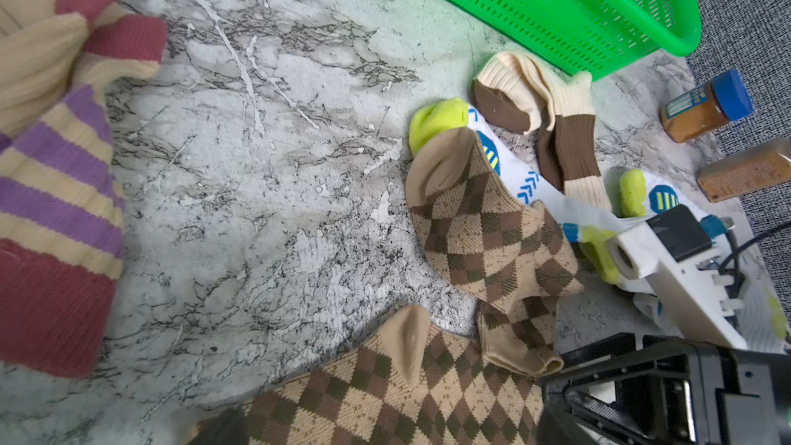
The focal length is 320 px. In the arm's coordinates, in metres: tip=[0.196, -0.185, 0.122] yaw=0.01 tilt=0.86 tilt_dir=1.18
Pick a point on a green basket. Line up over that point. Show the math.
Green basket: at (596, 5)
Where the gripper would land: (309, 384)
Offset right in the image ≈ 0.227 m
Offset up in the image ≈ 0.302 m
Image right, in the arm's axes = (cos(yaw), sin(yaw)) = (cos(0.01), sin(0.01)) = (1.000, 0.010)
Image up, in the arm's axes = (-sin(yaw), cos(yaw)) = (-0.010, 1.000)
Move = offset right · image right + offset up · image up = 0.227 · (1.000, 0.010) + 0.302 · (-0.010, 1.000) = (0.224, 0.304) m
Goal = tip + move = (0.196, -0.185) + (0.224, 0.304) = (0.420, 0.119) m
Length of the move = √(0.224² + 0.304²) = 0.378 m
Lined up before moving (within 0.02 m)? 0.378 ≥ 0.02, so no
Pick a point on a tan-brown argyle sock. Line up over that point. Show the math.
Tan-brown argyle sock: at (497, 246)
Where the gripper would land: (309, 384)
Offset right in the image ≈ 0.105 m
Offset up in the image ≈ 0.078 m
Image right, in the arm's axes = (cos(yaw), sin(yaw)) = (cos(0.01), sin(0.01)) = (1.000, 0.010)
Image up, in the arm's axes = (-sin(yaw), cos(yaw)) = (-0.010, 1.000)
Move = offset right · image right + offset up · image up = 0.105 · (1.000, 0.010) + 0.078 · (-0.010, 1.000) = (0.104, 0.079) m
Goal = tip + move = (0.196, -0.185) + (0.104, 0.079) = (0.300, -0.106) m
Length of the move = √(0.104² + 0.079²) = 0.131 m
Lined up before moving (within 0.02 m)? 0.131 ≥ 0.02, so no
